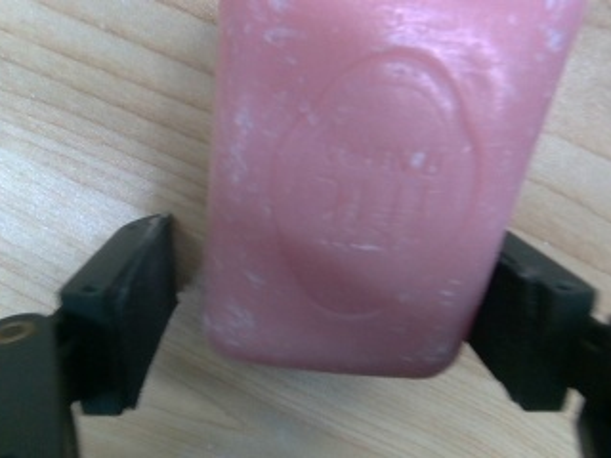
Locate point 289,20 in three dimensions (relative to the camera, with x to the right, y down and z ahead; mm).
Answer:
(-2, -28, 56)

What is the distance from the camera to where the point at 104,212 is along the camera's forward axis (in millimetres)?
96

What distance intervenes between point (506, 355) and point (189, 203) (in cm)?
7.2

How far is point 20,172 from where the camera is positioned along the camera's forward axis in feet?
0.30

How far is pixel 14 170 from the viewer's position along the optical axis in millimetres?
91

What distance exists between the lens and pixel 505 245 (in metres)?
0.08

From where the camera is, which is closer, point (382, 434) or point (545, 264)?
point (545, 264)

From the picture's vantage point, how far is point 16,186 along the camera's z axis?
92mm

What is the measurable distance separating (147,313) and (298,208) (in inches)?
1.33

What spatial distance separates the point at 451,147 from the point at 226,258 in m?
0.04

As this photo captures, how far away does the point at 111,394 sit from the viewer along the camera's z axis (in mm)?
64

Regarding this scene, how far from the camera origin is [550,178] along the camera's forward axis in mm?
100

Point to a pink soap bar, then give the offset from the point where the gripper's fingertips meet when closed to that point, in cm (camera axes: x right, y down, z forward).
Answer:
(377, 180), offset (0.8, -1.4, -4.9)

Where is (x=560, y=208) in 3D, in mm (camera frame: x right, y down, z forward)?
(61, -5, 103)

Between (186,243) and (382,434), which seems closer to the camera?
(186,243)

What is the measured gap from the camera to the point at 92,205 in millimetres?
95

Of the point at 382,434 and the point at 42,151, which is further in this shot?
the point at 382,434
